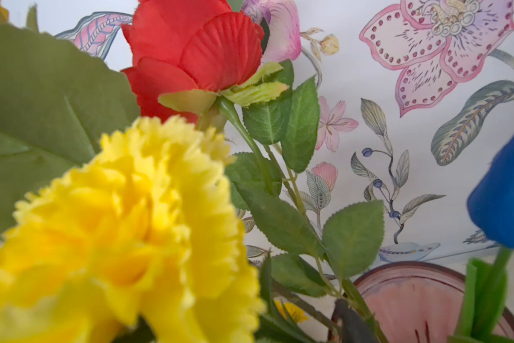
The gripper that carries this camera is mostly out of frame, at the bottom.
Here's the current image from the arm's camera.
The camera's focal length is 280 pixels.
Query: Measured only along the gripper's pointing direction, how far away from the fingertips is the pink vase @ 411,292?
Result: The pink vase @ 411,292 is 0.070 metres ahead.
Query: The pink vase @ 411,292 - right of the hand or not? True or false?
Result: True.
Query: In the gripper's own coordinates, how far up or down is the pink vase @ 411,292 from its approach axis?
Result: Move the gripper 0.061 metres down.
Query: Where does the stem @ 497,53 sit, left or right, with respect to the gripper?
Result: The answer is right.
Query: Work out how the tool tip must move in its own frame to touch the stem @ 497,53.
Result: It's 0.217 metres right, 0.063 metres up and 0.235 metres forward in the gripper's frame.
